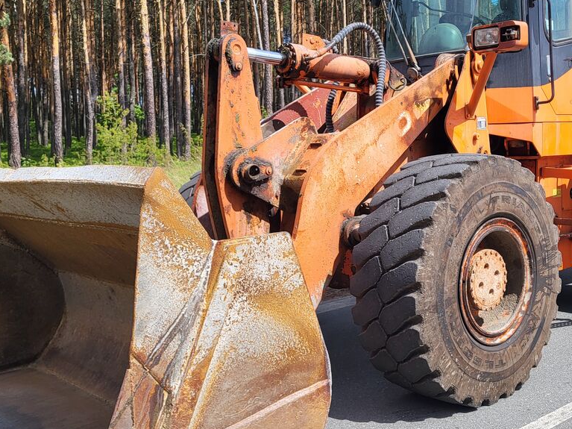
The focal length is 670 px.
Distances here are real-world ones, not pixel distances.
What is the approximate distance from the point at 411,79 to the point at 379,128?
1157 millimetres

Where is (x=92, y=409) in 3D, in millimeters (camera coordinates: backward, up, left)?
(-3347, -979, 970)

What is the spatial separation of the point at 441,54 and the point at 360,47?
4.72 m

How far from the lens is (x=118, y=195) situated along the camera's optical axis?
8.43 feet

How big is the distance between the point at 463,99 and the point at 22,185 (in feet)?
8.86

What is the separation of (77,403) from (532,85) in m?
3.69

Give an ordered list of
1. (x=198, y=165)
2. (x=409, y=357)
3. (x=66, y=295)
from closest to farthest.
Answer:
(x=409, y=357)
(x=66, y=295)
(x=198, y=165)

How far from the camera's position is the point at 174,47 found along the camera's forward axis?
3291cm

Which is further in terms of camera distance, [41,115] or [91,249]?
[41,115]

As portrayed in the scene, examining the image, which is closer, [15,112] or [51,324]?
[51,324]

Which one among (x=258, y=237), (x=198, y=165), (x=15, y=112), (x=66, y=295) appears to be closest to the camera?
(x=258, y=237)

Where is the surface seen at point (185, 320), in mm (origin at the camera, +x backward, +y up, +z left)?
(-2455, -390, 370)

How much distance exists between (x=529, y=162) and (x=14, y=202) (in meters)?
3.62

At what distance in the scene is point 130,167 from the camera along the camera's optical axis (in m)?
2.56

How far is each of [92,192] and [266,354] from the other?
0.96 meters

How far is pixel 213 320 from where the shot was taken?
2.47m

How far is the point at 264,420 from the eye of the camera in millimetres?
2515

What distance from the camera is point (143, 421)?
2.27m

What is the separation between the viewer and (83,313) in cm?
394

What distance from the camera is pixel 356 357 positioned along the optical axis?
463cm

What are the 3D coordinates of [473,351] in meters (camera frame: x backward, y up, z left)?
(-3.51, -0.72, -0.99)

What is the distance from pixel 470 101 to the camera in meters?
4.35

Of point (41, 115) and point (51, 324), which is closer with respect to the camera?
point (51, 324)
